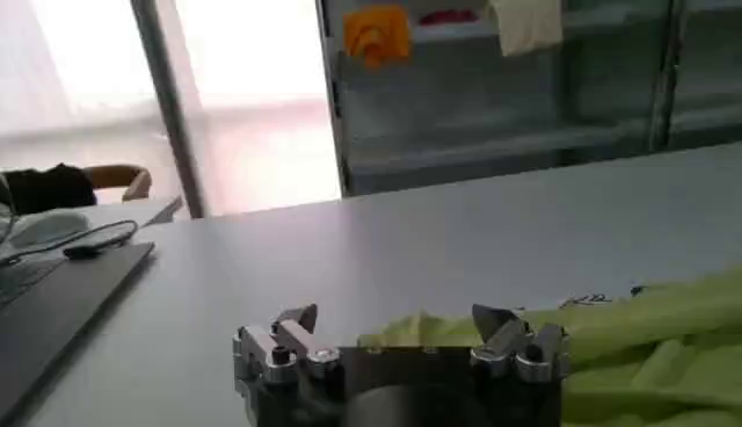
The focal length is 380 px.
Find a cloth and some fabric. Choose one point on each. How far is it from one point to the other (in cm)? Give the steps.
Cloth: at (377, 30), depth ≈ 103.5 cm
Fabric: at (529, 33), depth ≈ 109.8 cm
Offset in the image plane ≈ 44.1 cm
Depth offset = 109.8 - 103.5 = 6.3 cm
Straight-line distance = √(offset in the image plane² + depth offset²) = √(44.1² + 6.3²) = 44.5 cm
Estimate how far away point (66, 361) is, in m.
0.305
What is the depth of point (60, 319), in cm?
34.1
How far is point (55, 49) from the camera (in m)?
1.512
